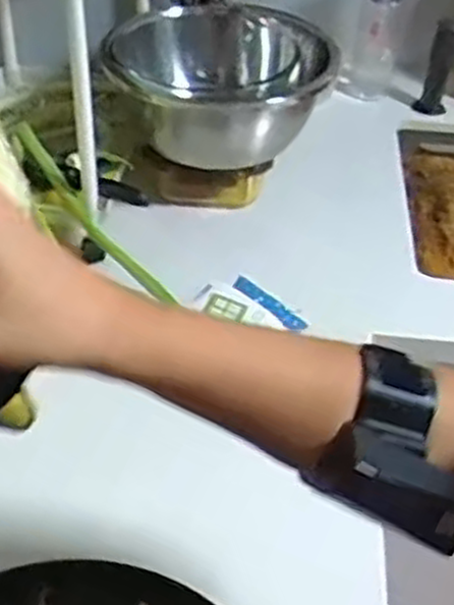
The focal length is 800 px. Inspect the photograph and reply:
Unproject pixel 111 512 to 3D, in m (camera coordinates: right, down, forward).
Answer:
(-0.090, 0.163, 0.615)

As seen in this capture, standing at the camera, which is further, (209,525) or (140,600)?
(209,525)

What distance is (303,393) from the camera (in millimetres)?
351

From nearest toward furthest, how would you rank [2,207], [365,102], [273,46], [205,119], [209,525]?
1. [2,207]
2. [209,525]
3. [205,119]
4. [273,46]
5. [365,102]

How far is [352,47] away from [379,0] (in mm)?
96

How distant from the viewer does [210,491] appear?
0.616 m

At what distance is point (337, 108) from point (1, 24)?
45.7 centimetres

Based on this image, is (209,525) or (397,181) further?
(397,181)

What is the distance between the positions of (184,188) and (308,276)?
0.171m

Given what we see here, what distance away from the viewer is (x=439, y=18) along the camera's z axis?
1078mm

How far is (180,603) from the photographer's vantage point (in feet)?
1.684

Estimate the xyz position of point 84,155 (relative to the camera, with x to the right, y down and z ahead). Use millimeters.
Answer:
(-141, -146, 792)

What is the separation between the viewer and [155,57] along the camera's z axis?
2.973ft

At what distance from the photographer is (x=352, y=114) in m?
1.112

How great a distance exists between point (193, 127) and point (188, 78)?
13.8cm

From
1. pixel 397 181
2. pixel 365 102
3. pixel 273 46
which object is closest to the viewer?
pixel 273 46

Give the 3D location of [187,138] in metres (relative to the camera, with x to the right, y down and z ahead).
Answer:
(-0.040, -0.166, 0.810)

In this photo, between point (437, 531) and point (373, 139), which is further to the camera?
point (373, 139)

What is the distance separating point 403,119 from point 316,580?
2.354 ft

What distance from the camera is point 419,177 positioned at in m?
1.103

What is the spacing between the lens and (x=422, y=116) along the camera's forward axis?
1119 millimetres

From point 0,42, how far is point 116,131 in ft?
0.694

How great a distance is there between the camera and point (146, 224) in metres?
0.852
